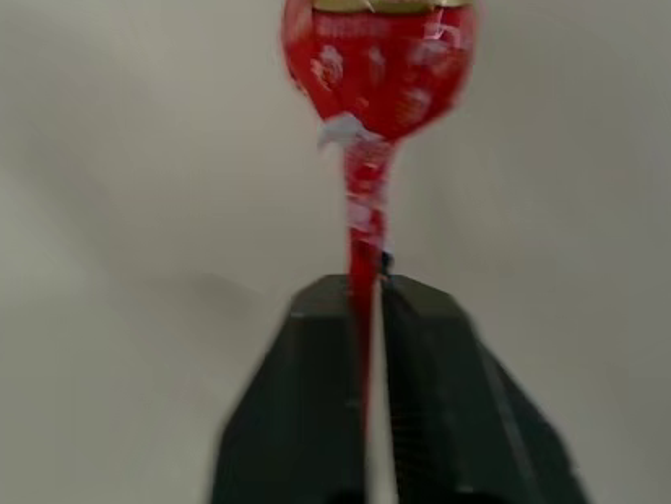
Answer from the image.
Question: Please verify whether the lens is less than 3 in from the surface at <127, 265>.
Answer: No

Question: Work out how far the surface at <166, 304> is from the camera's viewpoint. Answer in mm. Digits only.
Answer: 109

